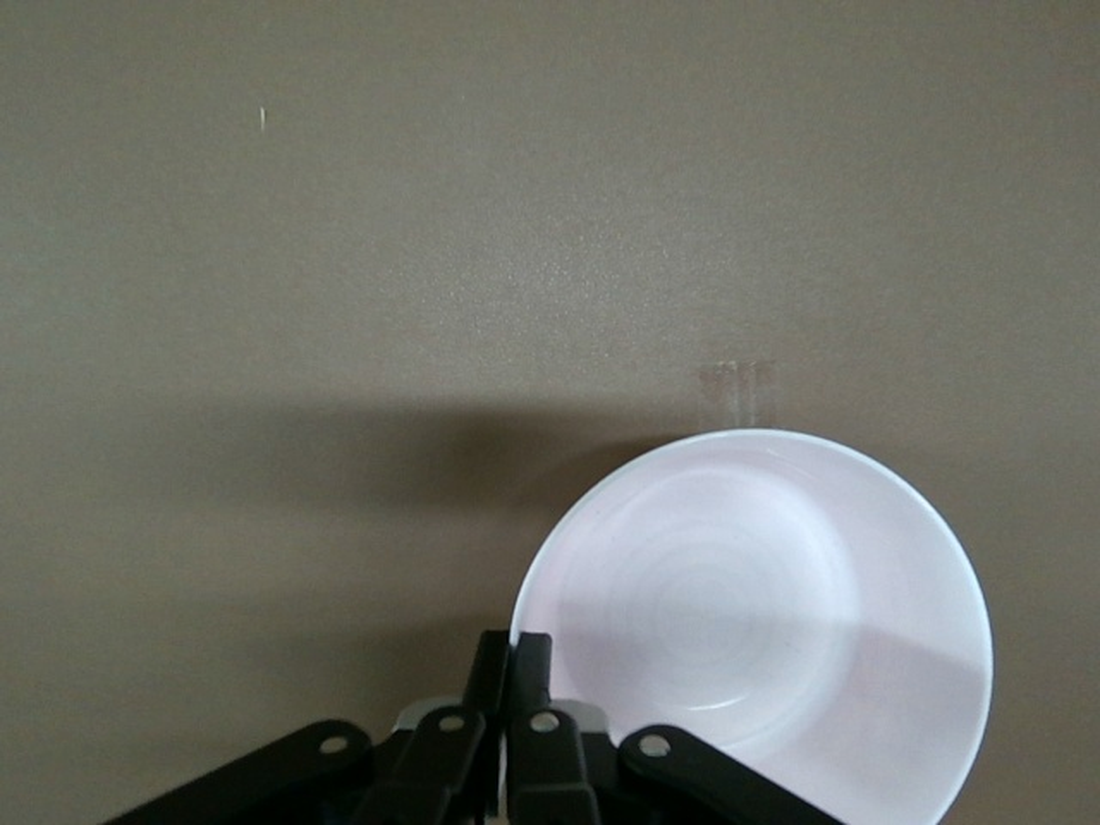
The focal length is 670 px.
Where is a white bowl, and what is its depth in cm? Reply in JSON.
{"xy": [753, 592], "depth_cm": 19.5}
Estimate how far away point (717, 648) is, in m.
0.197
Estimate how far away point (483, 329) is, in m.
0.192
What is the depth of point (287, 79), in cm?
18.4
